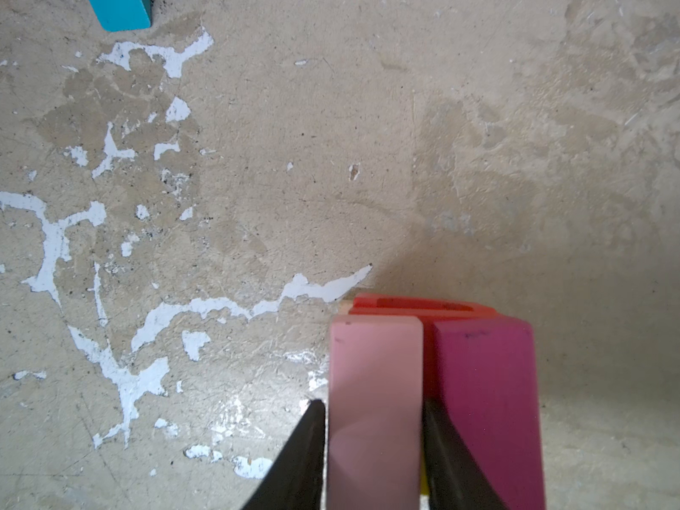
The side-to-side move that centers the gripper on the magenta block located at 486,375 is 36 millimetres to the right.
